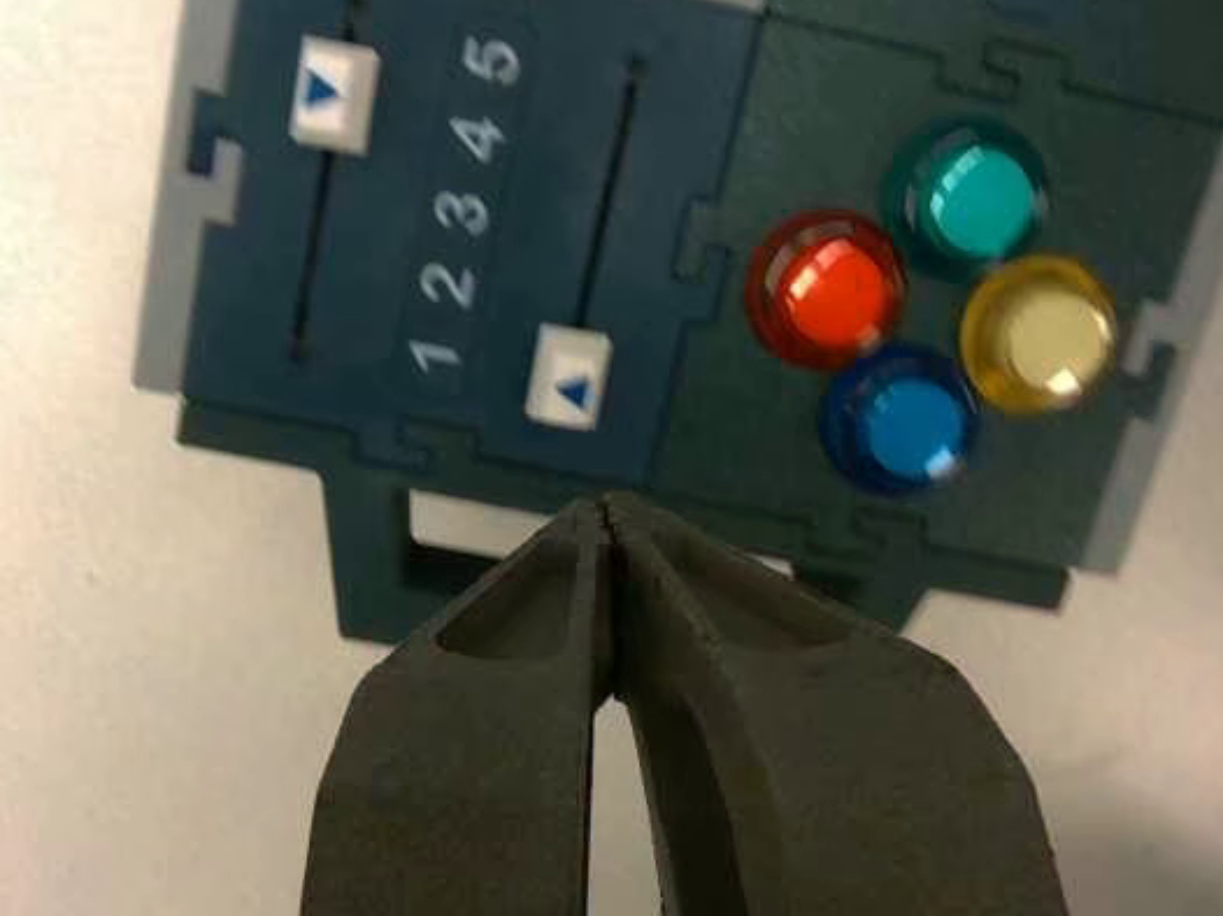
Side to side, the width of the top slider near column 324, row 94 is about 0.5 in.
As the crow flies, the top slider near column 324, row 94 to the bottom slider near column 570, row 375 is 2.7 in.
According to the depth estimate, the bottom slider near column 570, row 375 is 7.7 in from the camera.
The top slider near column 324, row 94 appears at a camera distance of 7.1 in.
